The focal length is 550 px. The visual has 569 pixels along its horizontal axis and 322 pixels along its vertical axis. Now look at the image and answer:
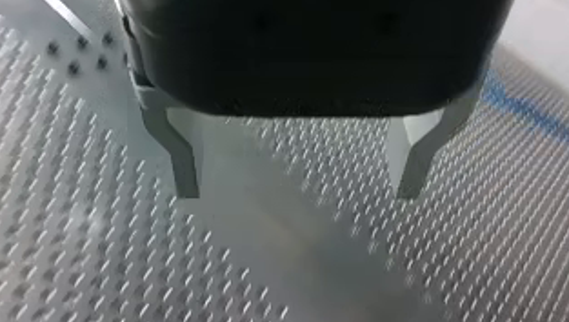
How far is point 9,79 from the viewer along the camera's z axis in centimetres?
43.9

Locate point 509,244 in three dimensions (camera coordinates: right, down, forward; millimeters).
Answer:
(226, 84, 570)

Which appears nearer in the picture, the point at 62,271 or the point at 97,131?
the point at 62,271

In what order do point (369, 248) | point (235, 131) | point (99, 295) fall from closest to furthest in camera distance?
point (99, 295) → point (369, 248) → point (235, 131)

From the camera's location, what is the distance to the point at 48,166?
0.393m

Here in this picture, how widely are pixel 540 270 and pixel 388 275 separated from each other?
192 millimetres

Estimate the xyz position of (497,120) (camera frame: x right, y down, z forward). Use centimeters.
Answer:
(28.8, -5.4, 76.7)

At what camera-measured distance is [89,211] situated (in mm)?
382

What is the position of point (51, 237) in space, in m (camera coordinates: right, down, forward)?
(-0.152, 0.050, 0.355)

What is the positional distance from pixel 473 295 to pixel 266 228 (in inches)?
7.68

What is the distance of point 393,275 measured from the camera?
466mm

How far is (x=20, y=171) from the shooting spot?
380mm

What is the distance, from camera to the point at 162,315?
350mm

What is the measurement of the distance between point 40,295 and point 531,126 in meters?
0.698

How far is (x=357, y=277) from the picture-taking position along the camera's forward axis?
1.467 ft

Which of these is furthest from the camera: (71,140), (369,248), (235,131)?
(235,131)

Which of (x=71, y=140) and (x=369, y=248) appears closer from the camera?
(x=71, y=140)

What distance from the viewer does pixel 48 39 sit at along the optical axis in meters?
0.493

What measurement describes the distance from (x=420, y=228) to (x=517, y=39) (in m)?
1.041

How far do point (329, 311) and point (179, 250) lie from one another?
0.395ft

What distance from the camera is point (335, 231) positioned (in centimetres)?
47.4

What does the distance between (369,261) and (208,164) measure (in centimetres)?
15.8

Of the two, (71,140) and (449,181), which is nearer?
(71,140)
